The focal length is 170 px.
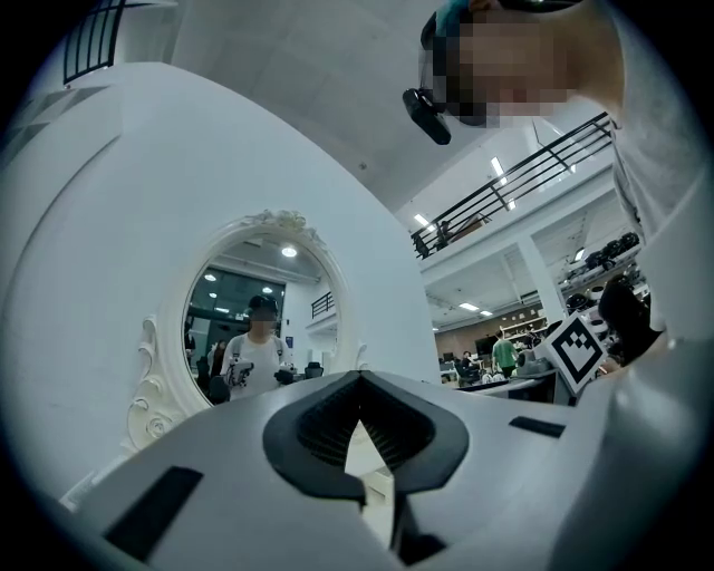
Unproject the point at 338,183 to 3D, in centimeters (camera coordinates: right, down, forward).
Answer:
(-10.3, -62.2, 91.5)

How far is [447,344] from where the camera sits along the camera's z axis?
587.7 cm

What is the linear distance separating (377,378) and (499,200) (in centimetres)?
385.1

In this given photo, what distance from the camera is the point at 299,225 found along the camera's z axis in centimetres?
55.2

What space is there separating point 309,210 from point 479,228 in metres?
2.926

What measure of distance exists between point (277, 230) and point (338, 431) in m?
0.573

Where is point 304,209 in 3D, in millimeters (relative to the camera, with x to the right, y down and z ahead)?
(-214, -322, 644)

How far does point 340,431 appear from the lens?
79 millimetres

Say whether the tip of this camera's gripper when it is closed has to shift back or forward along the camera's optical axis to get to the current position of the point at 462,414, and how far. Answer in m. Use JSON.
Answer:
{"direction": "back", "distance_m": 0.059}

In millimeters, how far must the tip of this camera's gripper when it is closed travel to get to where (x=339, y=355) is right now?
441

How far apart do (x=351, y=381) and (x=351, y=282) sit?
0.565m

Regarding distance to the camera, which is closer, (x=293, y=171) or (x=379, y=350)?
(x=379, y=350)

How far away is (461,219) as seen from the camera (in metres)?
3.122

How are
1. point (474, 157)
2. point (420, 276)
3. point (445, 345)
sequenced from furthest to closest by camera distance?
1. point (445, 345)
2. point (474, 157)
3. point (420, 276)

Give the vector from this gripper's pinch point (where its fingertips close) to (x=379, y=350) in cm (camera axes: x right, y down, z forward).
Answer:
(8.4, 19.2, 50.8)

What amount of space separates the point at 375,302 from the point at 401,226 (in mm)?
838

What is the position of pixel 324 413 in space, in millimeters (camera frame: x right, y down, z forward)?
(-15, 59, 68)

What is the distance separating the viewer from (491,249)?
7.377 feet

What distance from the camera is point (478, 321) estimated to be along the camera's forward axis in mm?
5479

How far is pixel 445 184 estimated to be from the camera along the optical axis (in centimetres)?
370.4

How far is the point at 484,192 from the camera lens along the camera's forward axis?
9.021ft

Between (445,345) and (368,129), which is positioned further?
(445,345)

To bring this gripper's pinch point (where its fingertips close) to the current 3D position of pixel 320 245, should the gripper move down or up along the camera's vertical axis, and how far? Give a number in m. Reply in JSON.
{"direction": "up", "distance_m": 0.201}

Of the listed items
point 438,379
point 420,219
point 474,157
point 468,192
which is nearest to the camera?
point 438,379

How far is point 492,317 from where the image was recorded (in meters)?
5.208

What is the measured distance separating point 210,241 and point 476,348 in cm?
728.9
